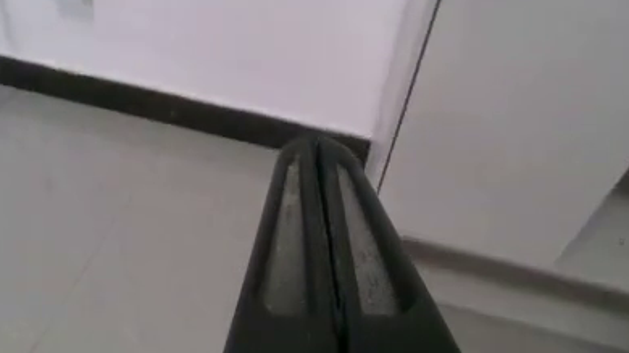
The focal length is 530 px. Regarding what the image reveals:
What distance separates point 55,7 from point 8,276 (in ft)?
1.478

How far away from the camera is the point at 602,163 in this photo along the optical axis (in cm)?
57.6

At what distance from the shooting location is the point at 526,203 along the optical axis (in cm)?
63.3

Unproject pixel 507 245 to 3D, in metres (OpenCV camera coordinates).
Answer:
(0.243, 0.088, 0.686)

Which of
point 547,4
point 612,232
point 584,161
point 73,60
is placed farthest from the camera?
point 73,60

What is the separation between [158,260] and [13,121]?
40.6cm

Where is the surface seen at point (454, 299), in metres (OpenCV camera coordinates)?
(0.205, 0.182, 0.796)

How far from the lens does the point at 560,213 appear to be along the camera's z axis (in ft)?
2.077

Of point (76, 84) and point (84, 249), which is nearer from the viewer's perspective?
point (84, 249)

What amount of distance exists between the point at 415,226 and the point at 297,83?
1.066ft

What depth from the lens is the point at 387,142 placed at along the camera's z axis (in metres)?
0.603

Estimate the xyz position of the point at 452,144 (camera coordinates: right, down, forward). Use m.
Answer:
(0.150, -0.036, 0.591)

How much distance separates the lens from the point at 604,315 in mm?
803

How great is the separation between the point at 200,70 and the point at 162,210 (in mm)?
249

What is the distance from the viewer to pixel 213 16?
816 millimetres

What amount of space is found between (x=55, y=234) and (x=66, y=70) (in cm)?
32.8

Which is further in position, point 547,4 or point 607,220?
point 607,220

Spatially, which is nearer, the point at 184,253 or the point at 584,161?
the point at 584,161

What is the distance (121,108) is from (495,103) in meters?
0.675

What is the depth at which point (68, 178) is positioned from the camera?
0.840m

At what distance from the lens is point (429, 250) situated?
0.812 meters

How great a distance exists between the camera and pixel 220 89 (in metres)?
0.904

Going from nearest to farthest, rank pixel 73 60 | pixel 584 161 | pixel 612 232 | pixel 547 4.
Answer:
pixel 547 4 → pixel 584 161 → pixel 612 232 → pixel 73 60
